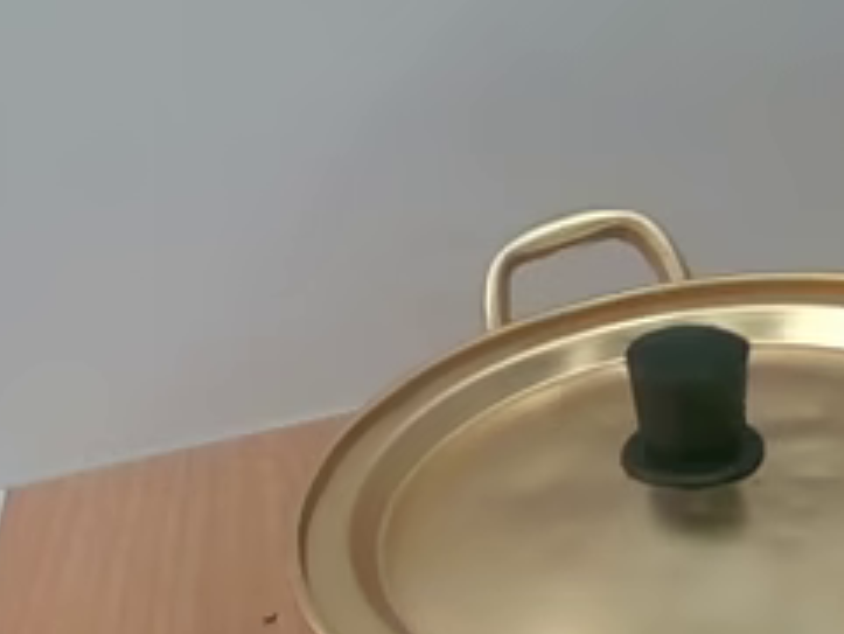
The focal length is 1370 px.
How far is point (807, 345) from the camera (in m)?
0.308
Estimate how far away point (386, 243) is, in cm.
46.0
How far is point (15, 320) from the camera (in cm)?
47.2
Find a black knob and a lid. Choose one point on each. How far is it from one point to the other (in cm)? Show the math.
Black knob: pixel (695, 439), depth ≈ 26.4 cm
Lid: pixel (667, 516), depth ≈ 25.9 cm
Difference in the image plane ≈ 1.6 cm
Depth difference = 26.4 − 25.9 = 0.5 cm
Distance = √(difference in the image plane² + depth difference²) = √(1.6² + 0.5²) = 1.7 cm
